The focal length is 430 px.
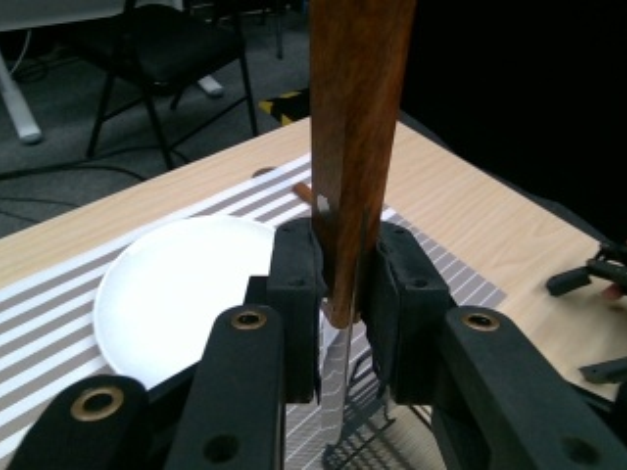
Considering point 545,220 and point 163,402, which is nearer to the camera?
point 163,402

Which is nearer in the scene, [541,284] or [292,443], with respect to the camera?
[292,443]

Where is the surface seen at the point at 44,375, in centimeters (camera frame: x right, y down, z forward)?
(-21.5, 11.2, 33.2)

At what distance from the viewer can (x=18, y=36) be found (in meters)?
1.854

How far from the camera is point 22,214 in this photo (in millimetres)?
1294

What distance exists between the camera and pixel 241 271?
41.8cm

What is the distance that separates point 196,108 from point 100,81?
0.499m

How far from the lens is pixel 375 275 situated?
9.2 centimetres

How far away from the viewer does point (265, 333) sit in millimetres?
66

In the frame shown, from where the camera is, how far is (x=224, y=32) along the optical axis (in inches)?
52.24

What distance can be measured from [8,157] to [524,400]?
5.933 feet

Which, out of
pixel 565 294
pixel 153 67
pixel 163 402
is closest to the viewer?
pixel 163 402

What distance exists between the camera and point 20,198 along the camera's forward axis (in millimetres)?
1335

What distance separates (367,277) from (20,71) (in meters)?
2.334

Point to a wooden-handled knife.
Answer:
(351, 147)

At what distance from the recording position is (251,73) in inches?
79.75

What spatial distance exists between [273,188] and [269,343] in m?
0.460

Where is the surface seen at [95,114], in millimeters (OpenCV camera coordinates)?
(-880, -486, 1689)
